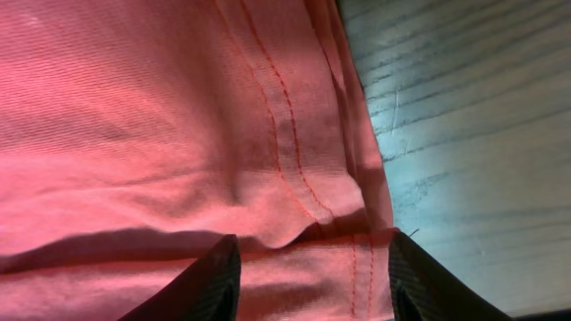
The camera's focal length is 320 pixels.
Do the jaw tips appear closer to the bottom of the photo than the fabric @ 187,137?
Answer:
yes
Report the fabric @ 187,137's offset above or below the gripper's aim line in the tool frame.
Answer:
31mm up
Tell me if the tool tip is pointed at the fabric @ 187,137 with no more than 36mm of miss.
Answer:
no
